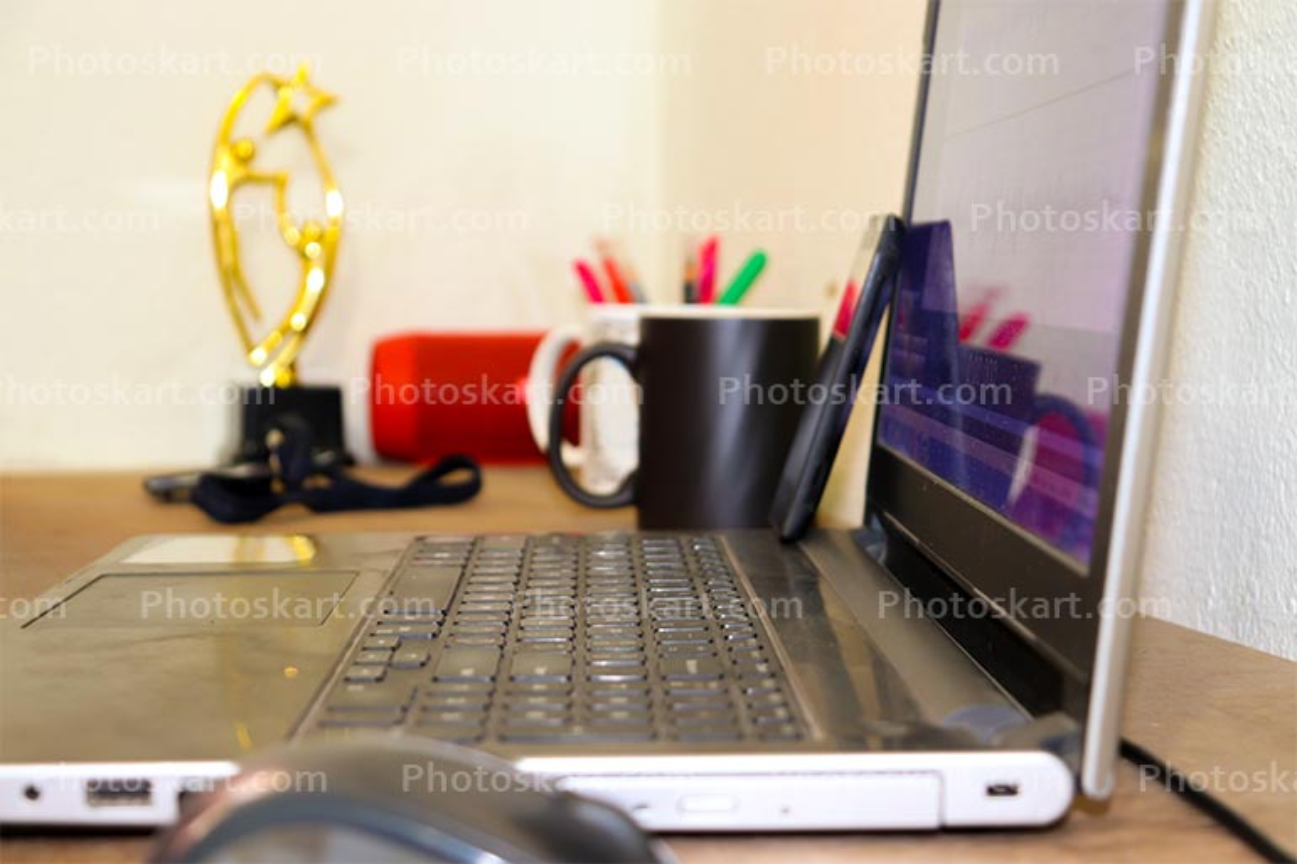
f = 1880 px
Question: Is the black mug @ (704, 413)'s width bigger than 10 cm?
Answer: no

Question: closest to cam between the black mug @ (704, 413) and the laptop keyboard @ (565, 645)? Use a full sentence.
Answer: Of the black mug @ (704, 413) and the laptop keyboard @ (565, 645), nearest the camera position is the laptop keyboard.

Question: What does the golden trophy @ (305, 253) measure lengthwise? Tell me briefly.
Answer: Along its longest axis, the golden trophy @ (305, 253) measures 18.6 cm.

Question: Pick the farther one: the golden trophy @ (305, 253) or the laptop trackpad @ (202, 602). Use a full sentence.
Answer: Between the golden trophy @ (305, 253) and the laptop trackpad @ (202, 602), the object deeper in the scene is the golden trophy.

